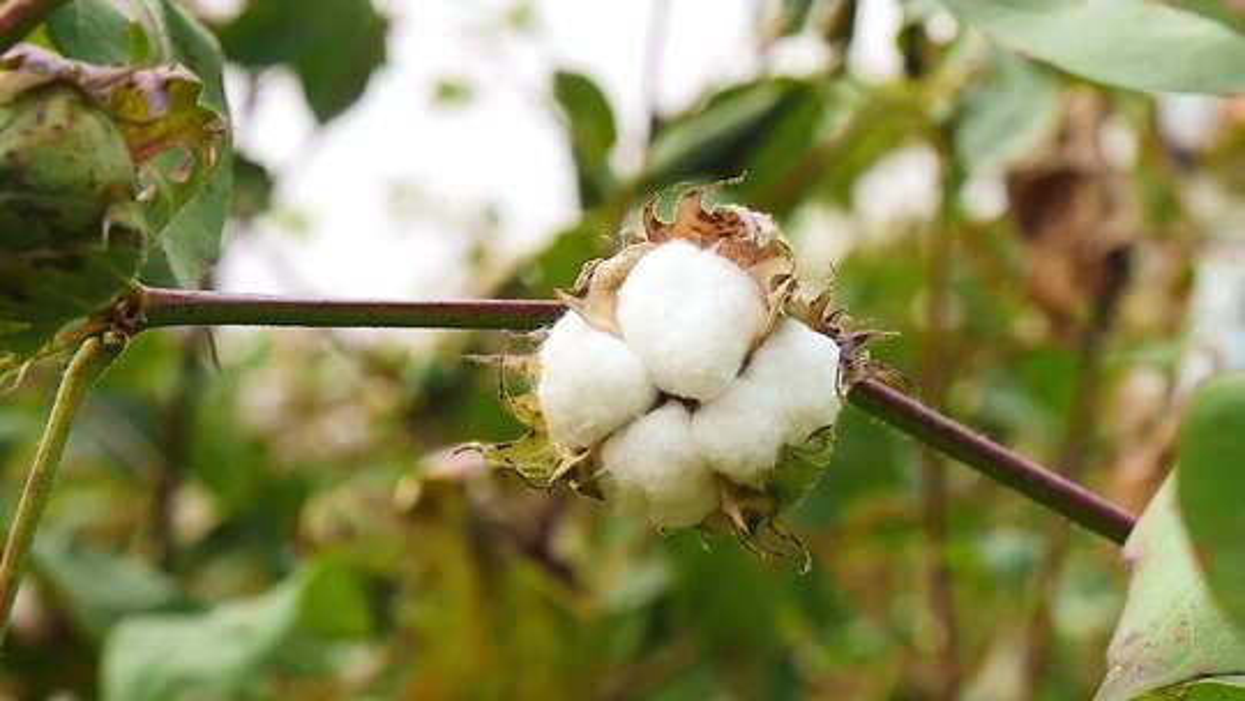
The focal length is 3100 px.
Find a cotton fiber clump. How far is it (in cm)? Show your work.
Location: (685, 377)
Opposite edges: (593, 492), (787, 247)
Size in pixels = √((787 - 593)² + (492 - 247)²) = 313 px
Physical size ≈ 5.5 cm
Distance = focal length × physical size / size in pixels = 3100 × 5.5 / 313 = 54.5 cm
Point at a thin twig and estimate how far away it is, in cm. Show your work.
Location: (545, 310)
Opposite edges: (144, 289), (1126, 517)
Size in pixels = √((1126 - 144)² + (517 - 289)²) = 1008 px
Physical size ≈ 18.0 cm
Distance = focal length × physical size / size in pixels = 3100 × 18.0 / 1008 = 55.4 cm
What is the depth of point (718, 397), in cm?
54.3
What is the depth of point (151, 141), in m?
0.54
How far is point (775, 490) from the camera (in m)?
0.55
